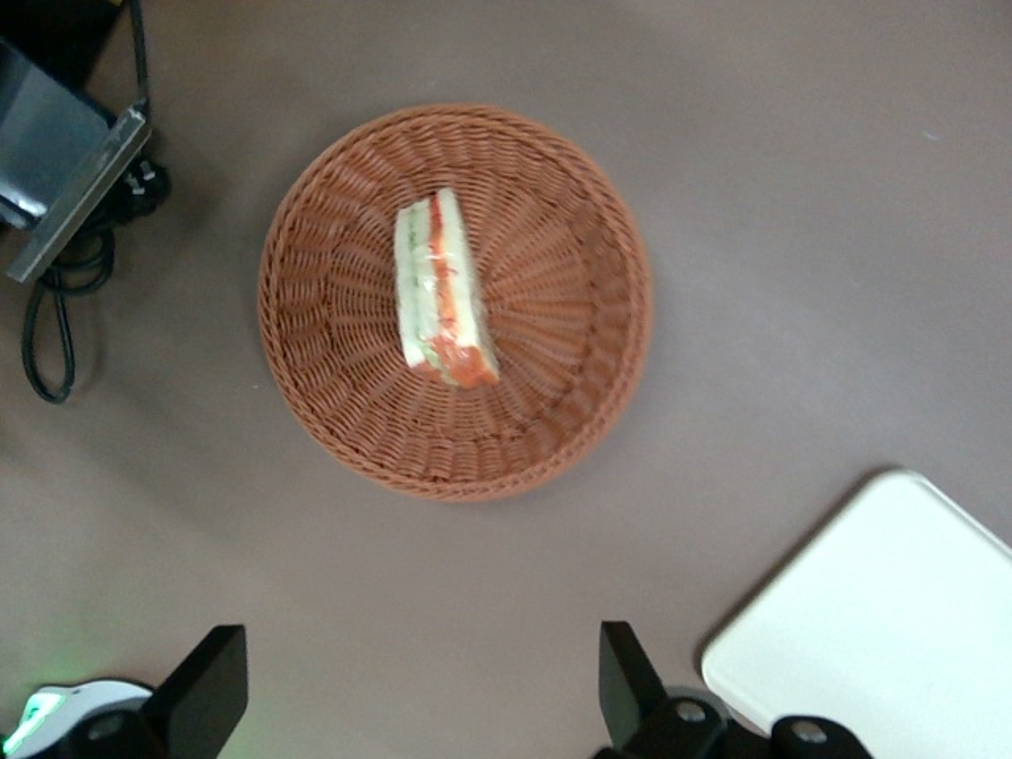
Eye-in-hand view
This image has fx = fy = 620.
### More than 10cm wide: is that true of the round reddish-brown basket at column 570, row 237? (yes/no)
Yes

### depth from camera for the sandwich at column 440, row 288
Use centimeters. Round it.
40cm

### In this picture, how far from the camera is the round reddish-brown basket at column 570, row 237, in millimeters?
480mm

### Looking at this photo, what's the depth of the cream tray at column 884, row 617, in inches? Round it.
22in

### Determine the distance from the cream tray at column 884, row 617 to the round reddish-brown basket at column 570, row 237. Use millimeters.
439mm

